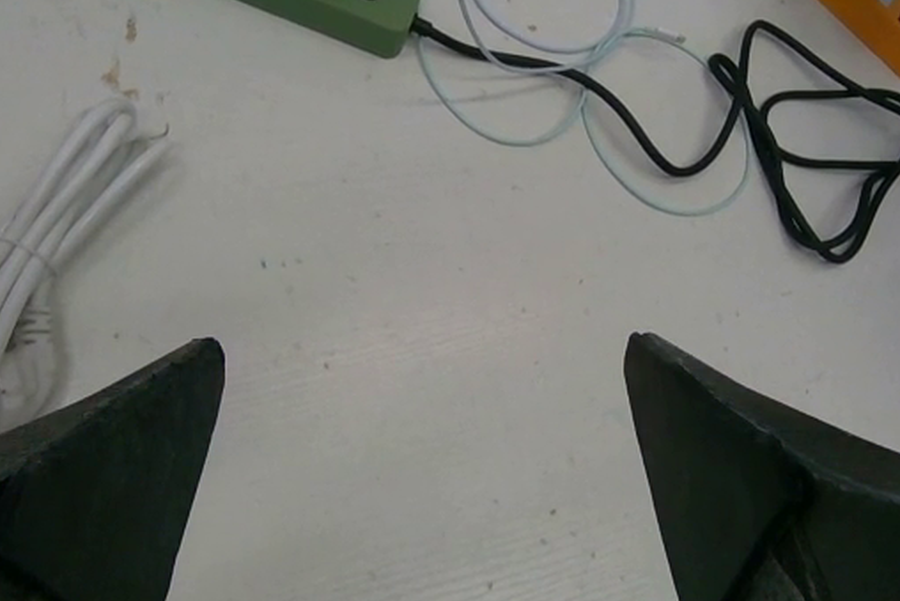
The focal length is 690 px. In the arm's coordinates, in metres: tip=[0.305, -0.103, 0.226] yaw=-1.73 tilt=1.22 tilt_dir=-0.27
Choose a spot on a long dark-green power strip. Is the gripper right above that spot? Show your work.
Long dark-green power strip: pixel (374, 25)
Going straight down, the gripper lands at: (311, 427)
Gap right in the picture ~ 0.015 m
Gap up in the picture ~ 0.226 m
Picture right, in the arm's axes = (cos(yaw), sin(yaw)) = (cos(-1.73), sin(-1.73)) = (-0.159, -0.987)
Picture up, in the arm's axes = (-sin(yaw), cos(yaw)) = (0.987, -0.159)
Move = gap right * picture right + gap up * picture up = 0.015 * (-0.159, -0.987) + 0.226 * (0.987, -0.159) = (0.221, -0.051) m
Target = tip + move = (0.305, -0.103) + (0.221, -0.051) = (0.526, -0.154) m
Length of the move = sqrt(0.221**2 + (-0.051)**2) = 0.227 m
Lined up (within 0.02 m)? 0.227 >= 0.02, so no
